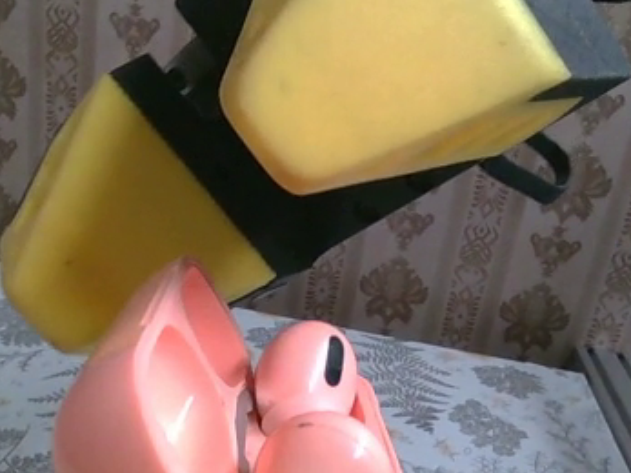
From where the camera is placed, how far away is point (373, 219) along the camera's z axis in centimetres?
17.4

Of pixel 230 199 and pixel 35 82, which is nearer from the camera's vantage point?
pixel 230 199

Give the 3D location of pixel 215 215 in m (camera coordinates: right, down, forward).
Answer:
(-0.022, -0.004, 0.156)

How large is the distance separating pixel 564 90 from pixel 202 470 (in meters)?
0.06

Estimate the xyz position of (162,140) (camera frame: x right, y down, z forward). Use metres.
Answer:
(-0.033, -0.020, 0.154)

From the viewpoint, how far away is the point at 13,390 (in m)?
0.48

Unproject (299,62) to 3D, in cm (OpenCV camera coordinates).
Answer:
(-0.2, -1.9, 7.9)

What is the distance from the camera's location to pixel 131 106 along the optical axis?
0.15 metres

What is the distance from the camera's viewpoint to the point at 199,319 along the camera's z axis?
3.45 inches

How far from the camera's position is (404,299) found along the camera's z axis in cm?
71.0

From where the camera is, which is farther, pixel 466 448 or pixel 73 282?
pixel 466 448

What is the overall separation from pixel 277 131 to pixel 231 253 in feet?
0.26

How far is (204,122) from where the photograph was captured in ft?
0.54

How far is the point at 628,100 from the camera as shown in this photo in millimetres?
632

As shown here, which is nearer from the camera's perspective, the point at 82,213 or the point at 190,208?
the point at 82,213

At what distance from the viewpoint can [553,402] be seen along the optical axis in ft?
1.90

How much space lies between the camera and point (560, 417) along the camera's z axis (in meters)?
0.56

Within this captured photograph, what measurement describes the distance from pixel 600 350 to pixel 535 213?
0.16 meters

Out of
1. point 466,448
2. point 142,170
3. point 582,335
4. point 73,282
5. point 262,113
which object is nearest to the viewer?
point 262,113

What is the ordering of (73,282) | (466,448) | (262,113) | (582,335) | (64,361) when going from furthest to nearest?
(582,335) → (64,361) → (466,448) → (73,282) → (262,113)

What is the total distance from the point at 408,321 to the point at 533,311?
0.12m

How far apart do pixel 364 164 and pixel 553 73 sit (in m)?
0.02
